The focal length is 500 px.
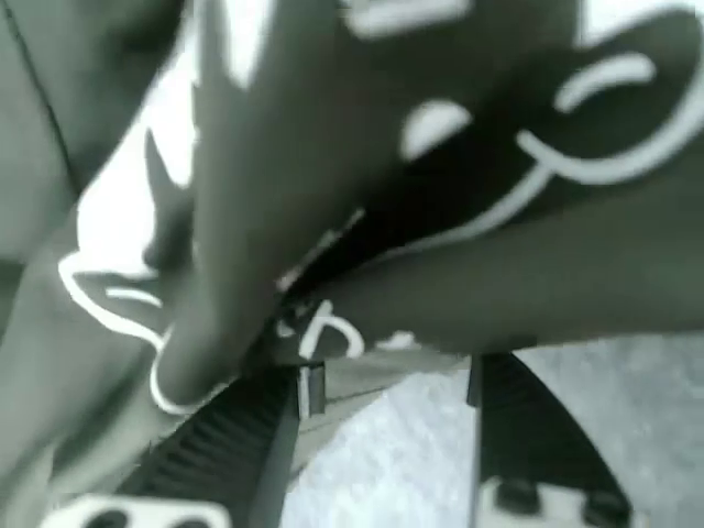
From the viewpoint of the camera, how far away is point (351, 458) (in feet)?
0.523

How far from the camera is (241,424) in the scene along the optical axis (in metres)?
0.099

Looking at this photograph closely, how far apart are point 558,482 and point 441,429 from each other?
0.078 m

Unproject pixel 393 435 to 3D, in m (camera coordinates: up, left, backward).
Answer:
(-0.053, -0.013, -0.156)

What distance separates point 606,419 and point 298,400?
102mm

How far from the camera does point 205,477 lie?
0.277 feet

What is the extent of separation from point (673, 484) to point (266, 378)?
0.495ft

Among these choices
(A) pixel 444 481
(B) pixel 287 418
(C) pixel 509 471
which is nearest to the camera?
(C) pixel 509 471

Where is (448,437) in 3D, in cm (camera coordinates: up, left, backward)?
(-5.5, -3.1, -15.8)

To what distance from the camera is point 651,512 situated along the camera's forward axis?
0.577 ft

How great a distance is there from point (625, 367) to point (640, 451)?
3.6 centimetres

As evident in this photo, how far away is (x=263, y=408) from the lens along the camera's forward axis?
104 mm

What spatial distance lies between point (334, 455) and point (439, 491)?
3.9 centimetres

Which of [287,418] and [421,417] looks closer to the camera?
[287,418]

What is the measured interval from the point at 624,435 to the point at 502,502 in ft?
0.358

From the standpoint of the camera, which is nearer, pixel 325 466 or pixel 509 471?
pixel 509 471

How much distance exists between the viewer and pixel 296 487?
6.45 inches

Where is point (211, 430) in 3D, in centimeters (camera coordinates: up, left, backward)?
(-3.2, 2.7, -9.7)

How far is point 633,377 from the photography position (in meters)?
0.151

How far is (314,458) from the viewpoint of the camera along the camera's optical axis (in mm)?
159

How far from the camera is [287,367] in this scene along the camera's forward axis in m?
0.117

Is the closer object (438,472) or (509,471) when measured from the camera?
(509,471)

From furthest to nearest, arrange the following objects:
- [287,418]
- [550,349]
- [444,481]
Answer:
1. [444,481]
2. [550,349]
3. [287,418]
